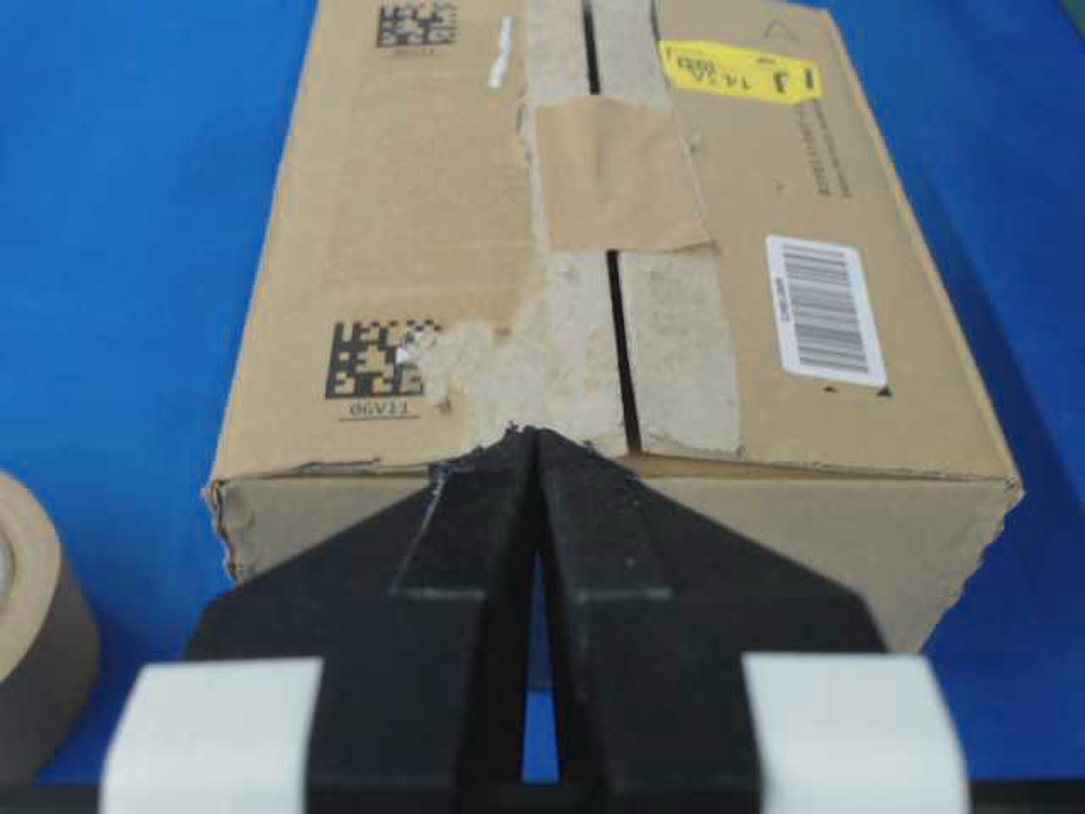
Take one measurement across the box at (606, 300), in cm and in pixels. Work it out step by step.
True span ≈ 20.4 cm
Edges: (262, 263), (961, 338)
Span in the image = √((961 − 262)² + (338 − 263)²) = 703 px
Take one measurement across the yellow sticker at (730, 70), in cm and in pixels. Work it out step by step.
True span ≈ 5.9 cm
Edges: (664, 60), (821, 86)
Span in the image = √((821 − 664)² + (86 − 60)²) = 159 px
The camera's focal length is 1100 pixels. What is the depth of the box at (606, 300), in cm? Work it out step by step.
Depth = focal length × true span ÷ span in the image = 1100 × 20.4 ÷ 703 = 31.9 cm
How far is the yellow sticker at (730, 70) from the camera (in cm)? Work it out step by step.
Depth = focal length × true span ÷ span in the image = 1100 × 5.9 ÷ 159 = 40.8 cm
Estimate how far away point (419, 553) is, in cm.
10.9
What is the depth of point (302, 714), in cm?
8.0
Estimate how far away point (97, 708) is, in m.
0.335
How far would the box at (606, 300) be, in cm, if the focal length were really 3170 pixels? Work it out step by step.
Depth = focal length × true span ÷ span in the image = 3170 × 20.4 ÷ 703 = 92.0 cm
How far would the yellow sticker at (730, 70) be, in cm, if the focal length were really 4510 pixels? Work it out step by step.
Depth = focal length × true span ÷ span in the image = 4510 × 5.9 ÷ 159 = 167.4 cm
